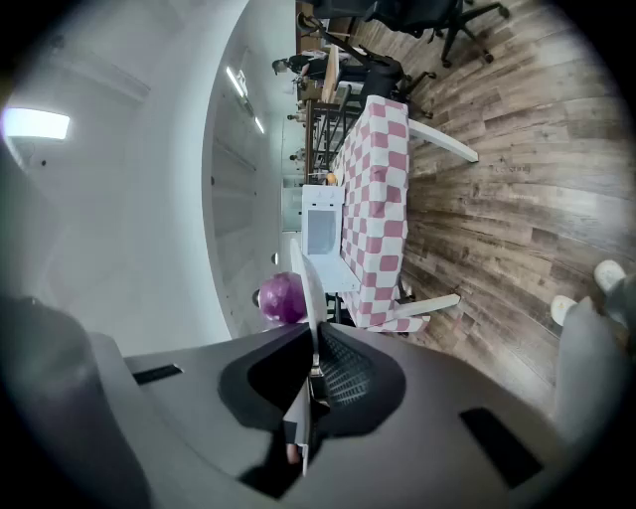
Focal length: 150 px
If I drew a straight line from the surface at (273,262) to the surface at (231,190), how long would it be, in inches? 129.3 in.
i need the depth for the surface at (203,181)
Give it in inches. 52.6 in.
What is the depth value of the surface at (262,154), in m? 4.602 m.
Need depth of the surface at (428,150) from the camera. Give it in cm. 92.8 cm.
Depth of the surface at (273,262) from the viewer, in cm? 594.2 cm.
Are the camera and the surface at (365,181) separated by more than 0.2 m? Yep.
